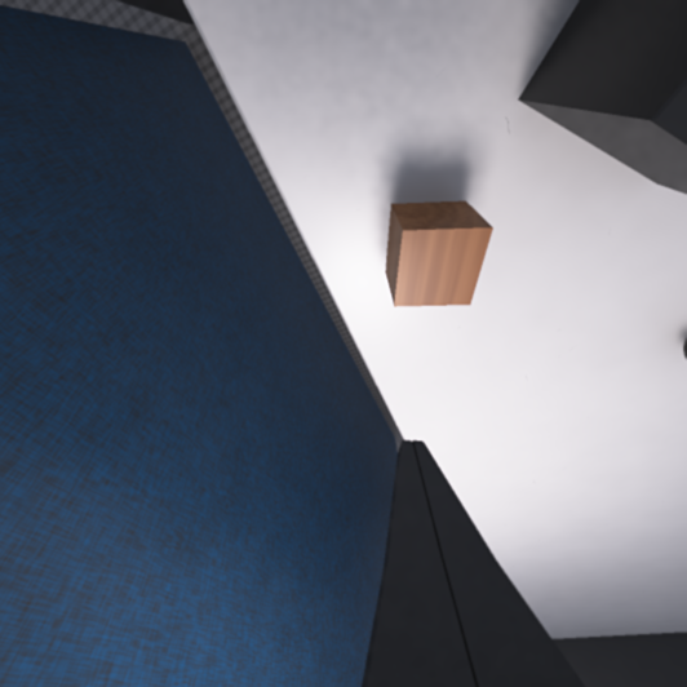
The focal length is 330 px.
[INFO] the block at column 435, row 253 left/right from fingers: right: 2.6cm
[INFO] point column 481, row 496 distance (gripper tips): 39.0cm
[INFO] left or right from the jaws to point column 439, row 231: right
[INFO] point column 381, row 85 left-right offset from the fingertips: left: 0.4cm
